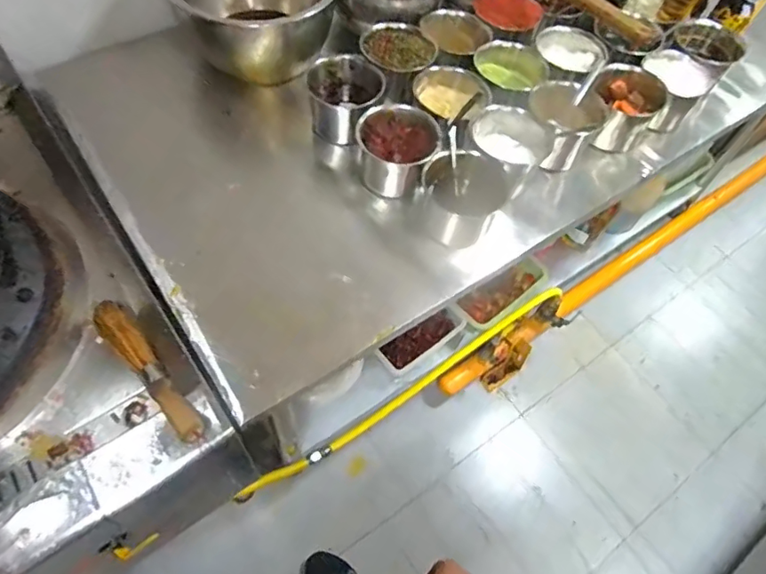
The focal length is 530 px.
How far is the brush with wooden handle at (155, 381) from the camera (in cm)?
66.8
